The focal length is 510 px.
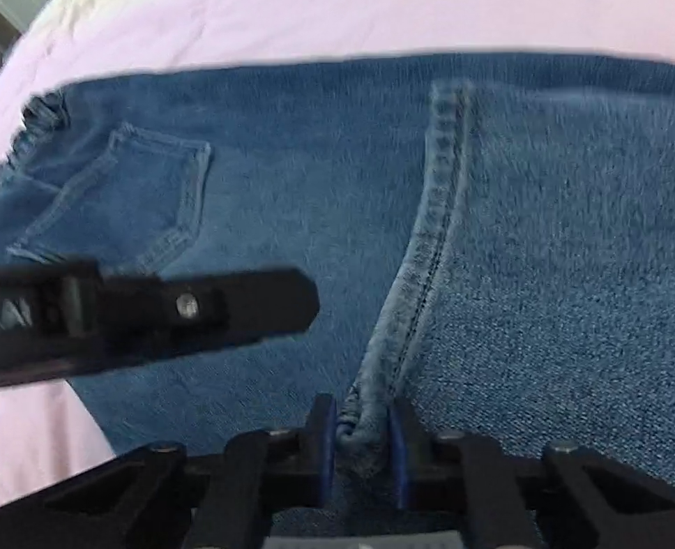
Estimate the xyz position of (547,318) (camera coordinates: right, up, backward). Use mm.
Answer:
(70, -15, -162)

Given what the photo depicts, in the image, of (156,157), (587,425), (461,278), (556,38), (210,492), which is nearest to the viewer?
(210,492)

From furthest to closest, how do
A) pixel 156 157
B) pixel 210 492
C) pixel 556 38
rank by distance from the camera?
pixel 156 157
pixel 556 38
pixel 210 492

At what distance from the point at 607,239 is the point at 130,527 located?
16.4 centimetres

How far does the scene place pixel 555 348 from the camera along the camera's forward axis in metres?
0.157

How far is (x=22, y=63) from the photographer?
659 millimetres

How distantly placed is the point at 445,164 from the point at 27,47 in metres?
0.811

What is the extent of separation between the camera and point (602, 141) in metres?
0.169

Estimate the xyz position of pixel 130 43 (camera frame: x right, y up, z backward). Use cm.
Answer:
(-23.7, 26.1, -50.9)

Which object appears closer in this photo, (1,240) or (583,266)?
(583,266)

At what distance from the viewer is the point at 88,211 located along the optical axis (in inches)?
13.36

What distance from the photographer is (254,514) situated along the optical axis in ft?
0.225

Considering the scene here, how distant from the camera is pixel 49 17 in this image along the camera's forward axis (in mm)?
697

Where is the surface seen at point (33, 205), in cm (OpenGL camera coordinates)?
(-24.4, 5.6, -35.8)

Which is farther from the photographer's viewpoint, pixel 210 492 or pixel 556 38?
pixel 556 38

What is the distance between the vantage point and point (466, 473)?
0.081 metres

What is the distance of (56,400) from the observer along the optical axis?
325 mm

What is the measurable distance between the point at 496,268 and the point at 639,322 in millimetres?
54

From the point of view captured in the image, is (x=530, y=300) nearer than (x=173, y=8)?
Yes

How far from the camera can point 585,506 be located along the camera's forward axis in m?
0.065

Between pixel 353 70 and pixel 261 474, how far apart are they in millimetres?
249

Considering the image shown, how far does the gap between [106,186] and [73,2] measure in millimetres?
579

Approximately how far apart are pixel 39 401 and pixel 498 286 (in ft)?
1.093
